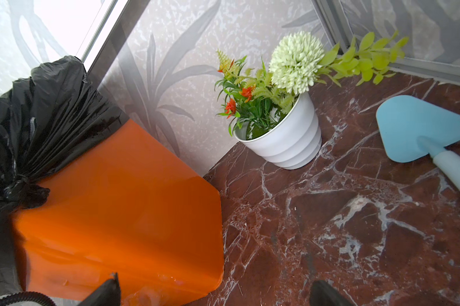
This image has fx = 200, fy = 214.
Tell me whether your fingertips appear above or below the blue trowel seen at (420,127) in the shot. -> Below.
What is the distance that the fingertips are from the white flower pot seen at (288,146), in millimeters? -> About 260 millimeters.
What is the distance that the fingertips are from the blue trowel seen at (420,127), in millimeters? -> About 320 millimeters.
